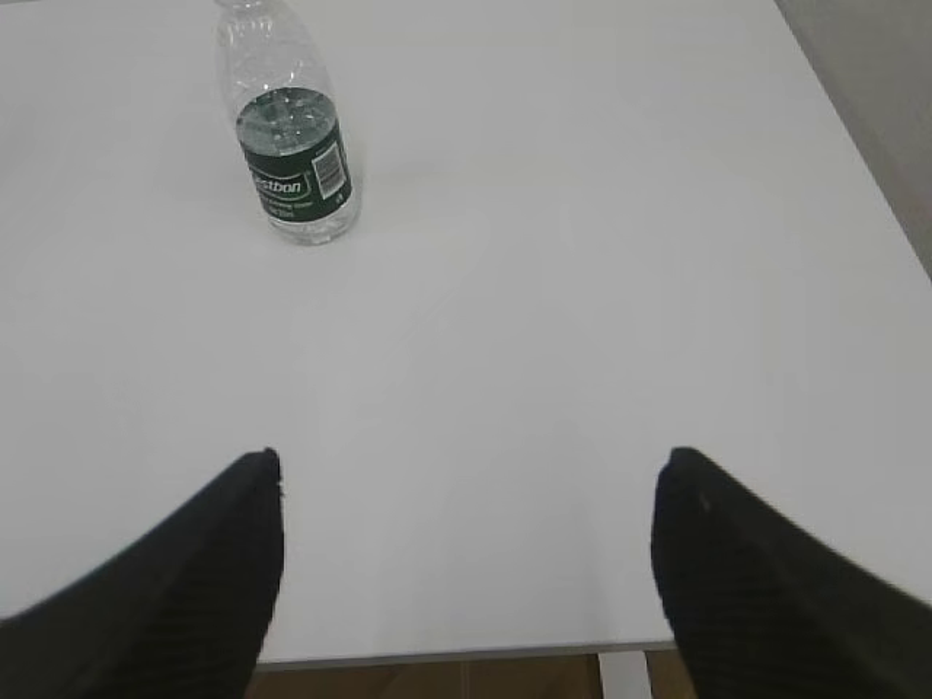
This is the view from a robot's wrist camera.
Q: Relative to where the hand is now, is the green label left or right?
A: Left
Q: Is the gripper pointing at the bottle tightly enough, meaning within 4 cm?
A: Nope
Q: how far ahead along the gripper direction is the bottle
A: Roughly 29.8 cm
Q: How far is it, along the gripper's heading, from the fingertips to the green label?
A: Roughly 31.6 cm
